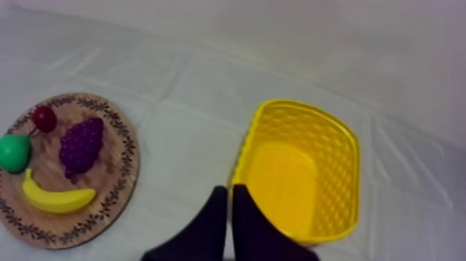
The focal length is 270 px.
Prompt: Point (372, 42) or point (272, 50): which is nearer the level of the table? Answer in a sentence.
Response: Point (272, 50) is lower.

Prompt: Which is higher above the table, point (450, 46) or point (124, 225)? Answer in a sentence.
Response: Point (450, 46) is higher.

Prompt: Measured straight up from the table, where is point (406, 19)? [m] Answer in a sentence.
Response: Its height is 0.234 m.

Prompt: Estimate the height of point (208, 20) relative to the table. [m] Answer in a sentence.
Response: Its height is 0.065 m.

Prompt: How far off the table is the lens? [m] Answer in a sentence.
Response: The camera is at 0.407 m.

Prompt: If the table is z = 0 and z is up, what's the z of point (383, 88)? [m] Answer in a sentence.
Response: It's 0.059 m up.

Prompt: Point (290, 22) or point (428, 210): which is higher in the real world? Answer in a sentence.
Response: Point (290, 22) is higher.

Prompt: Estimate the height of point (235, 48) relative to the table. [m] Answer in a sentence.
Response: Its height is 0.020 m.

